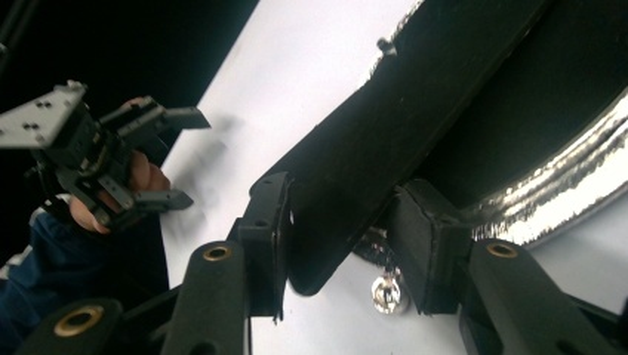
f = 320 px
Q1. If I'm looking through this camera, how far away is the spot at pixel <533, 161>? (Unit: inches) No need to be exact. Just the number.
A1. 4

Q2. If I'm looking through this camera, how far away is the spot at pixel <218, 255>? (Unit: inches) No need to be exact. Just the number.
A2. 3

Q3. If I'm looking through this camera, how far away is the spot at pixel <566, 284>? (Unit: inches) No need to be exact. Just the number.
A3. 3

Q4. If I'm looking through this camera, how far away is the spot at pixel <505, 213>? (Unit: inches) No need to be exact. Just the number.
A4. 4

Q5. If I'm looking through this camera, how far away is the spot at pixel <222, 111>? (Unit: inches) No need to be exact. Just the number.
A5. 15

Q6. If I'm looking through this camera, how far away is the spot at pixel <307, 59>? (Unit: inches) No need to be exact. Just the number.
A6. 11

